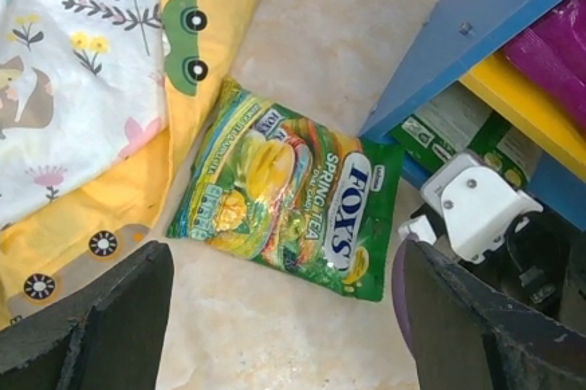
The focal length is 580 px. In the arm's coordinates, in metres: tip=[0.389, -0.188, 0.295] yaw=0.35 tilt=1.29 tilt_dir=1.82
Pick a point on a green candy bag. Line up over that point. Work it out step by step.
Green candy bag: at (287, 205)
Spot straight below the gripper: (141, 359)
Offset right in the image ~ 0.093 m
Offset up in the image ~ 0.111 m
Image right, in the arm's axes = (cos(yaw), sin(yaw)) = (cos(0.35), sin(0.35)) = (0.939, 0.343)
Image up, in the arm's axes = (-sin(yaw), cos(yaw)) = (-0.343, 0.939)
Move = offset right * image right + offset up * image up = 0.093 * (0.939, 0.343) + 0.111 * (-0.343, 0.939) = (0.049, 0.136) m
Goal = tip + move = (0.389, -0.188) + (0.049, 0.136) = (0.438, -0.052) m
Length of the move = sqrt(0.049**2 + 0.136**2) = 0.145 m
Lined up to begin with (within 0.02 m)? 0.145 >= 0.02, so no
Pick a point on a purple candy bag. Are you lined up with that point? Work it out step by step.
Purple candy bag: at (527, 51)
Spot straight below the gripper: (141, 359)
Offset right in the image ~ 0.195 m
Offset up in the image ~ 0.176 m
Image right, in the arm's axes = (cos(yaw), sin(yaw)) = (cos(0.35), sin(0.35)) = (0.939, 0.343)
Image up, in the arm's axes = (-sin(yaw), cos(yaw)) = (-0.343, 0.939)
Move = offset right * image right + offset up * image up = 0.195 * (0.939, 0.343) + 0.176 * (-0.343, 0.939) = (0.123, 0.232) m
Goal = tip + move = (0.389, -0.188) + (0.123, 0.232) = (0.512, 0.044) m
Length of the move = sqrt(0.123**2 + 0.232**2) = 0.263 m
Lined up (within 0.02 m)? 0.263 >= 0.02, so no
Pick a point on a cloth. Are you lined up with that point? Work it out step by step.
Cloth: at (7, 44)
Spot straight below the gripper: (141, 359)
Offset right in the image ~ -0.116 m
Offset up in the image ~ 0.198 m
Image right, in the arm's axes = (cos(yaw), sin(yaw)) = (cos(0.35), sin(0.35)) = (0.939, 0.343)
Image up, in the arm's axes = (-sin(yaw), cos(yaw)) = (-0.343, 0.939)
Move = offset right * image right + offset up * image up = -0.116 * (0.939, 0.343) + 0.198 * (-0.343, 0.939) = (-0.177, 0.146) m
Goal = tip + move = (0.389, -0.188) + (-0.177, 0.146) = (0.212, -0.042) m
Length of the move = sqrt((-0.177)**2 + 0.146**2) = 0.229 m
Lined up (within 0.02 m)? 0.229 >= 0.02, so no
